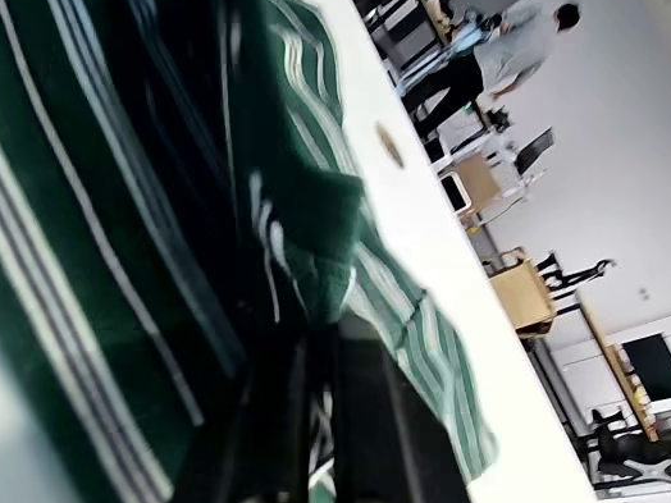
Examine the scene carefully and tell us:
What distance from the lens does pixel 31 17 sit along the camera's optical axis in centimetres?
11.2

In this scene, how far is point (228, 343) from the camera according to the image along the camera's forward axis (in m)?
0.099

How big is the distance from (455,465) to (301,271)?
0.050 metres

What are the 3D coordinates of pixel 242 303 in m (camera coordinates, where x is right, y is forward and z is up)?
(-0.026, 0.106, -0.015)

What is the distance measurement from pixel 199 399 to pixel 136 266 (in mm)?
37

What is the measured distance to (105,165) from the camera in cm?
11.0

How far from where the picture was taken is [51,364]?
0.276ft

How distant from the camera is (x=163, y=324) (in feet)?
0.309

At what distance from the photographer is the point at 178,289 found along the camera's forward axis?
0.329 feet

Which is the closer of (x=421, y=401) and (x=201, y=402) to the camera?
(x=421, y=401)

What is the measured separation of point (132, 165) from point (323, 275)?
0.223 feet

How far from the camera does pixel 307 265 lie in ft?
0.292

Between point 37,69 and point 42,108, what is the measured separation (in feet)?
0.036

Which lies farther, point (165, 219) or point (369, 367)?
point (165, 219)

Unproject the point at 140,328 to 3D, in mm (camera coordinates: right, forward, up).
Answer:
(-47, 93, -19)

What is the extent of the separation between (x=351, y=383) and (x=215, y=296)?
0.177ft

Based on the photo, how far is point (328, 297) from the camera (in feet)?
0.286

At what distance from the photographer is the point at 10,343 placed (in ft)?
0.269

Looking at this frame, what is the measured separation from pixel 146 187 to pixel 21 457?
71mm

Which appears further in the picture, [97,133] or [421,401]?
[97,133]

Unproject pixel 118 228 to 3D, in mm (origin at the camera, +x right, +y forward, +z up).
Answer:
(-57, 103, 6)
